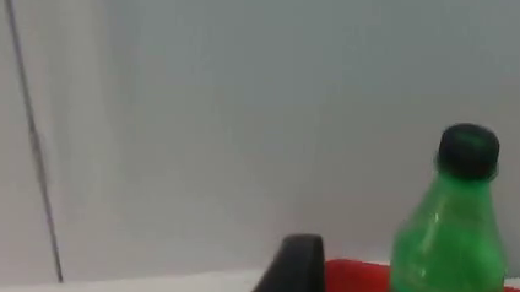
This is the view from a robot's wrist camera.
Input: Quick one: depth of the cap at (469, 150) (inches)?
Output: roughly 14.1 in
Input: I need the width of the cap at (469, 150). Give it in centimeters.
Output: roughly 2.9 cm
